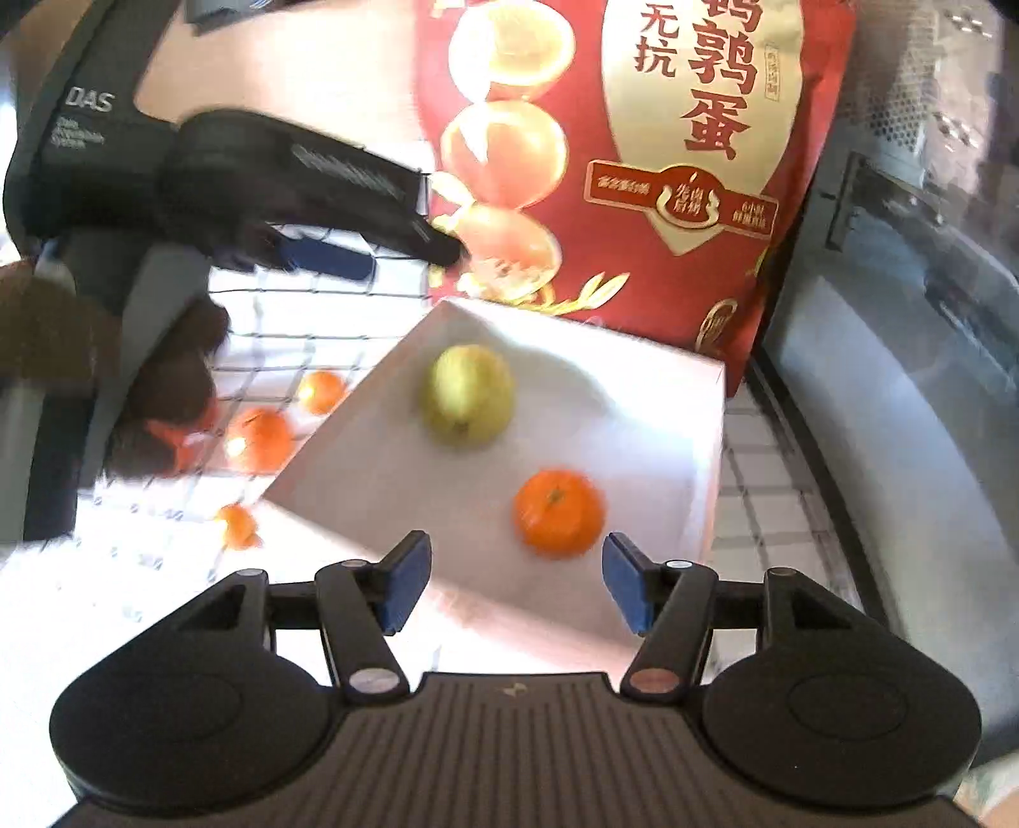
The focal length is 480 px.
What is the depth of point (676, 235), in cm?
25.5
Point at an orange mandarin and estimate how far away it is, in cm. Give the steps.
Pixel: (560, 513)
Edge pixels: (513, 514), (606, 514)
Apparent span = 606 - 513 = 93 px
Physical span ≈ 4.9 cm
Depth = focal length · physical span / apparent span = 480 · 4.9 / 93 = 25.3 cm
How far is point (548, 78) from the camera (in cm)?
21.3
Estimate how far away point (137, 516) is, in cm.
25.3
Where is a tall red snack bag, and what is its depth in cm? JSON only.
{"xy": [669, 159], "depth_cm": 22.6}
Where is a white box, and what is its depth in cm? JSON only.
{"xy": [382, 484], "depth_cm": 27.2}
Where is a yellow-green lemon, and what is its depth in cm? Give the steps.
Pixel: (468, 395)
Edge pixels: (468, 344), (468, 445)
Apparent span = 445 - 344 = 101 px
Physical span ≈ 6.2 cm
Depth = focal length · physical span / apparent span = 480 · 6.2 / 101 = 29.5 cm
